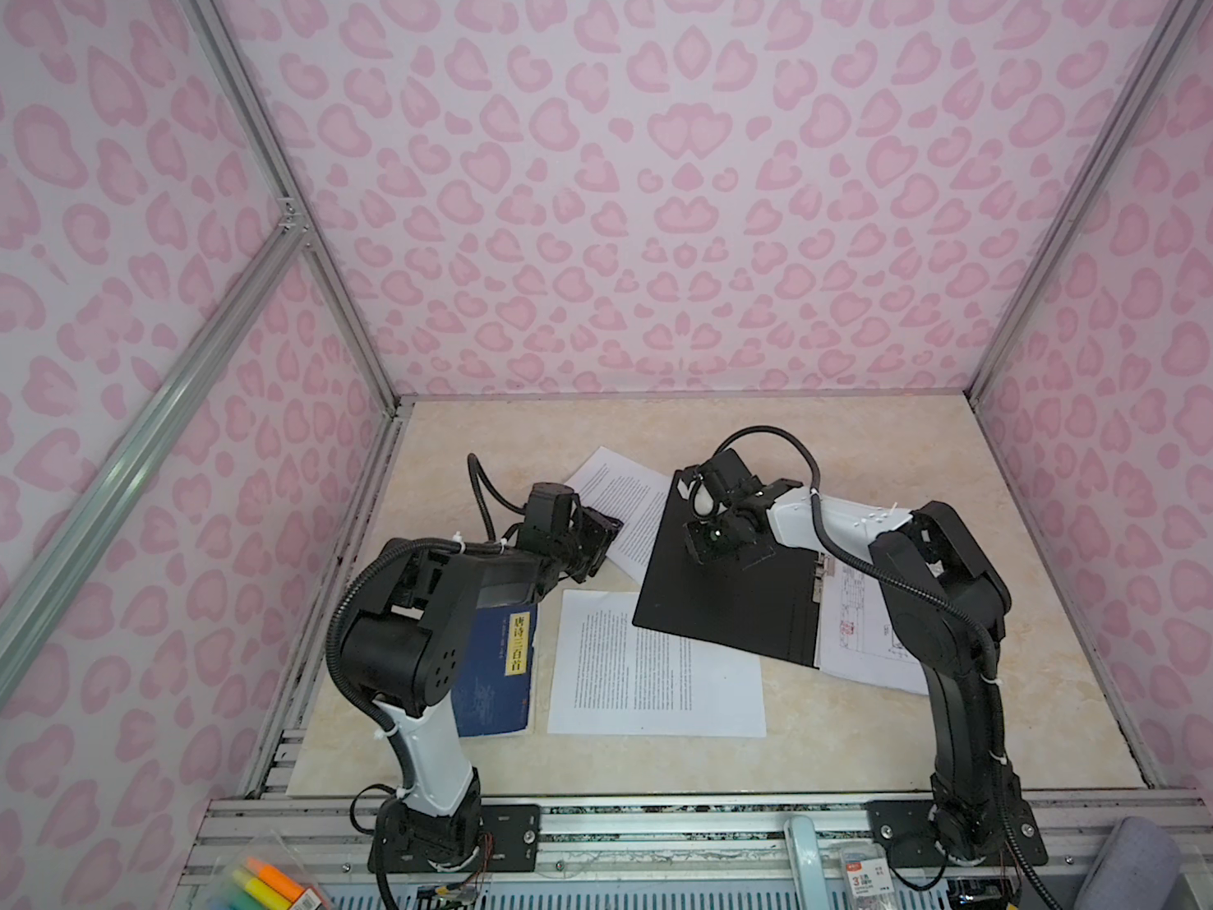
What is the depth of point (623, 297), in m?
1.097
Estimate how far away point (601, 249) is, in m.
1.027
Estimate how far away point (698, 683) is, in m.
0.870
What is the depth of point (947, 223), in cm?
98.9
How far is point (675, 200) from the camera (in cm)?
97.2
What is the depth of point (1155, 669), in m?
0.848
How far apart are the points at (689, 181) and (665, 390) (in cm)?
43.3
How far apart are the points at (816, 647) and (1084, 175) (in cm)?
80.4
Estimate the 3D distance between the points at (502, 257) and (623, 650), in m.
0.666
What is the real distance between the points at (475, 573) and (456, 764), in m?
0.247
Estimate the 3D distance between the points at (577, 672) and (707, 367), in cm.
62.9
